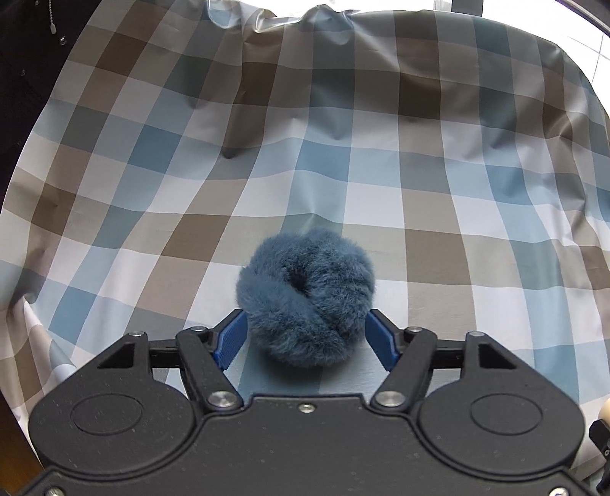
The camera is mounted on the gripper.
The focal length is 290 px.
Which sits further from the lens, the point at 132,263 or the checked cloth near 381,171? That would be the checked cloth near 381,171.
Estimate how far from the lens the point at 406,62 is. I'd say 0.318 m.
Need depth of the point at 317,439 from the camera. It's 0.047 m away.
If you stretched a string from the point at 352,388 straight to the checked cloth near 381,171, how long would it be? roughly 0.245 m
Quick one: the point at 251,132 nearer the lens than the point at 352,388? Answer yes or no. no
